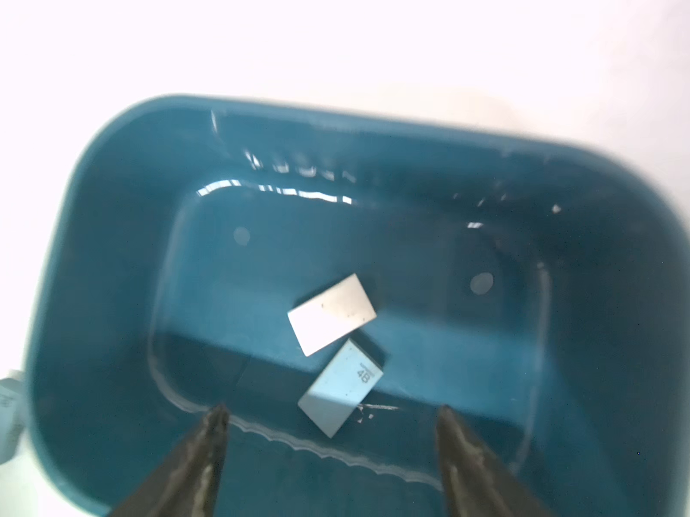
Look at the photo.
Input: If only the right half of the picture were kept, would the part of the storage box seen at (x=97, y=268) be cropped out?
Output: yes
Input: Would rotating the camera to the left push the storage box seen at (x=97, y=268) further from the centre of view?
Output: no
